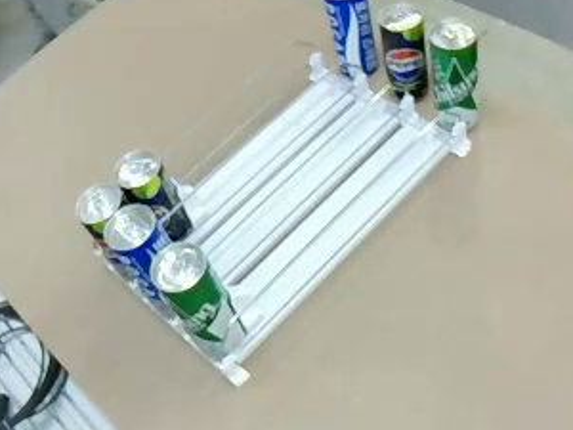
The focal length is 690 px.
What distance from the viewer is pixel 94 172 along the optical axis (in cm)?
90.8

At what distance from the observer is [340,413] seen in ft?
2.076

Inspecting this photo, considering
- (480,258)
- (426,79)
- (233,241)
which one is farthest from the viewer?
(426,79)

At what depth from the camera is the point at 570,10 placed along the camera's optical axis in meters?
2.213

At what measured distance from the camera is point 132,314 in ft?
2.480

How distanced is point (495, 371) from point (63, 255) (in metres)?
0.528

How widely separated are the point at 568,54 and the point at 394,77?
152.6 cm

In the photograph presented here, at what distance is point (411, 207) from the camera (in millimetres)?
752

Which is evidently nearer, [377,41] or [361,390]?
[361,390]

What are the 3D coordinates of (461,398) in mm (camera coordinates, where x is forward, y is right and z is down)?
(614, 163, 167)

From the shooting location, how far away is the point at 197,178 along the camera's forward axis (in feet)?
2.797

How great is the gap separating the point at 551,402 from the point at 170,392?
37.6 cm

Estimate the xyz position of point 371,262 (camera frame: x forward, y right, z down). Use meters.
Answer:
(0.723, 0.089, 0.049)

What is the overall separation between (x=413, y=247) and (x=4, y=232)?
53.9 centimetres

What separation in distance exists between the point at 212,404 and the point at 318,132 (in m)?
0.354

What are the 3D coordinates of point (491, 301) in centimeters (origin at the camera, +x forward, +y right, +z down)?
(66.6, 20.4, 8.2)

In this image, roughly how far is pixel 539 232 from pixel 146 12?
737 millimetres

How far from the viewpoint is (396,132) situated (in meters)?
0.816

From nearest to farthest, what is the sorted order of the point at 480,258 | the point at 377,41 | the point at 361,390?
1. the point at 361,390
2. the point at 480,258
3. the point at 377,41

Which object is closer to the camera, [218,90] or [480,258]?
[480,258]

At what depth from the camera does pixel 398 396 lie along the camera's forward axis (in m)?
0.629

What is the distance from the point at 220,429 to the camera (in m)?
0.650
